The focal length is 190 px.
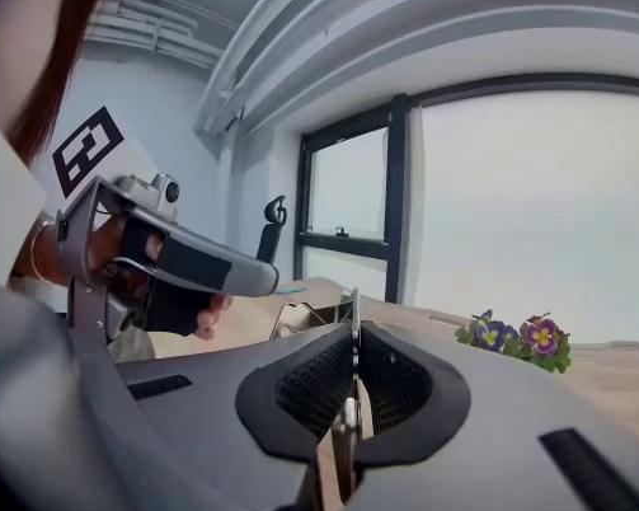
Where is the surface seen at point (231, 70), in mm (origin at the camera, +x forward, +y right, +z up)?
(864, -623, 1121)

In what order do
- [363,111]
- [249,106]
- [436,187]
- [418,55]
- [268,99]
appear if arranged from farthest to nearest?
1. [249,106]
2. [268,99]
3. [363,111]
4. [436,187]
5. [418,55]

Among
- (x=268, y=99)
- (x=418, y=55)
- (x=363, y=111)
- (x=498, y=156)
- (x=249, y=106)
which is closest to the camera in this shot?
(x=418, y=55)

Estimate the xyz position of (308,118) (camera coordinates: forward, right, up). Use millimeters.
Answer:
(1189, -119, 977)

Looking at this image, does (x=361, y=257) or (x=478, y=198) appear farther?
(x=361, y=257)

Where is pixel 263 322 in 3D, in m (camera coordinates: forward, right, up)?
(0.578, -0.171, -0.201)

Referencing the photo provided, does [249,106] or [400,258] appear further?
[249,106]

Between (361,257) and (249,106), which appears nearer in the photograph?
(361,257)

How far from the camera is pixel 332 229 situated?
4.595 feet

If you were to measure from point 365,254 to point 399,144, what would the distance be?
0.66m

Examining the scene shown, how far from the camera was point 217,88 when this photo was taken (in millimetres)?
1044

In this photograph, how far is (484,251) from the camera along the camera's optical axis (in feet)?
2.18

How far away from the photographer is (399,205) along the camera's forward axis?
2.861 ft

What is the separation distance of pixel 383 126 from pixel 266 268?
1.17m

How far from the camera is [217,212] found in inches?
70.46

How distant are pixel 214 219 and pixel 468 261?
2.20 m

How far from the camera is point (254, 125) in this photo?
1.65m

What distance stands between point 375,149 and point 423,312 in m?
0.94

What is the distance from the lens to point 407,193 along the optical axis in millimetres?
875

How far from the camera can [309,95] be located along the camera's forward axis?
992 millimetres

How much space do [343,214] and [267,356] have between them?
127.5 centimetres

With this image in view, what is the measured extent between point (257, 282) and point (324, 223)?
1355 mm

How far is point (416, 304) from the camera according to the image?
3.200ft
